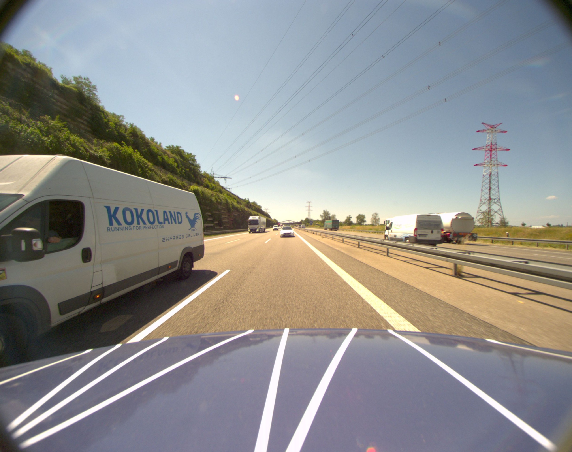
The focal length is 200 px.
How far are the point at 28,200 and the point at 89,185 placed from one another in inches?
26.7

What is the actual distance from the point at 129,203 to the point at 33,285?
1977 mm

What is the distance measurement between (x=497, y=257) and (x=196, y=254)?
1526 cm

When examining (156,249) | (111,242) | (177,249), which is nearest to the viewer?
(111,242)

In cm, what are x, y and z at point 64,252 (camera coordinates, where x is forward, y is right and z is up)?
(258, -286, -31)

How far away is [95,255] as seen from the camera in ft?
10.4

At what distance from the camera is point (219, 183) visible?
7055 centimetres

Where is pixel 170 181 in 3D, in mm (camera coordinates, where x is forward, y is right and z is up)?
(29875, -17290, 6912)

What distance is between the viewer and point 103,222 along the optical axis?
3.37 m

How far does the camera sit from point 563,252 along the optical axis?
15.2m

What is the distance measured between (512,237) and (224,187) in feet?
250

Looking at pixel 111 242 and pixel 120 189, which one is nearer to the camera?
pixel 111 242

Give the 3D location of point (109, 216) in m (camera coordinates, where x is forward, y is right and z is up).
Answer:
(3.48, -3.09, 0.20)

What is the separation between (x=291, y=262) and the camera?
357 inches

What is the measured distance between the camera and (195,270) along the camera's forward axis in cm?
758

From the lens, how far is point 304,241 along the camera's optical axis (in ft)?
66.8

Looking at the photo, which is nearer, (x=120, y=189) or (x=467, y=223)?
(x=120, y=189)

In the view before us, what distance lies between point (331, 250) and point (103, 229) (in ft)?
35.9

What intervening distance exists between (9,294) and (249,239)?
22.0 meters

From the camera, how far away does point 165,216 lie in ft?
16.8

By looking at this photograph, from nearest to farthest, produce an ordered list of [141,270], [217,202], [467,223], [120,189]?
[120,189] → [141,270] → [467,223] → [217,202]

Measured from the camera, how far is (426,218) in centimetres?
1324

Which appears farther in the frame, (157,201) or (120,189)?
(157,201)
